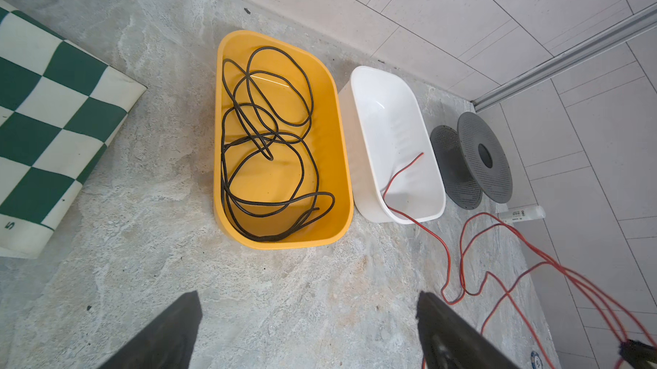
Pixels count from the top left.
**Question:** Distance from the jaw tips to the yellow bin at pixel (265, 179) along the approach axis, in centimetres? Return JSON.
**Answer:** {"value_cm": 21.4}

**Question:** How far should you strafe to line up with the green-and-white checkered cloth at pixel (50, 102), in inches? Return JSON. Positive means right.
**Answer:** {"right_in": -9.1}

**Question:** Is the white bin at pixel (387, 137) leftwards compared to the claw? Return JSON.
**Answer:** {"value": false}

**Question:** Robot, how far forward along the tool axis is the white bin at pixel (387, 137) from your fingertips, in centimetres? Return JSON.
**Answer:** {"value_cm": 39.2}

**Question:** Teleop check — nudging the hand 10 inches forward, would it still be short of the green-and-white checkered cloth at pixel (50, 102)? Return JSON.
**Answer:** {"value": false}

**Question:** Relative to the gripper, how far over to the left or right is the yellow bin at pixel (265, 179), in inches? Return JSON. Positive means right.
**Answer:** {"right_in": -2.0}

